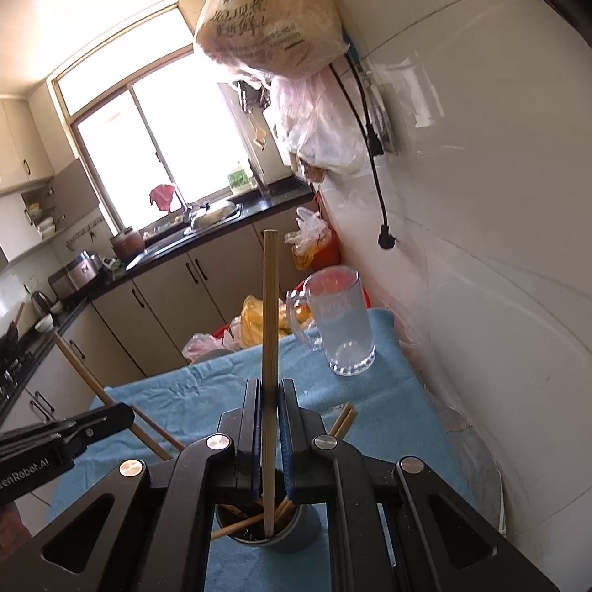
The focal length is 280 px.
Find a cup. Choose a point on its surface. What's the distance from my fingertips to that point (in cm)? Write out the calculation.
Where the fingertips would meet: at (266, 391), depth ≈ 12.9 cm
Cup: at (332, 312), depth ≈ 36.7 cm
Forward = object depth - fingertip depth = 36.7 - 12.9 = 23.8 cm
Right of the fingertips ≈ 8.9 cm
Down from the fingertips ≈ -3.9 cm
Straight-line distance = √(forward² + right² + down²) = √(23.8² + 8.9² + (-3.9)²) = 25.7 cm
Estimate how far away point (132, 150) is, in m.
1.60
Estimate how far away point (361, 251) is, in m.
0.87
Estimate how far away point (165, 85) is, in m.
1.37
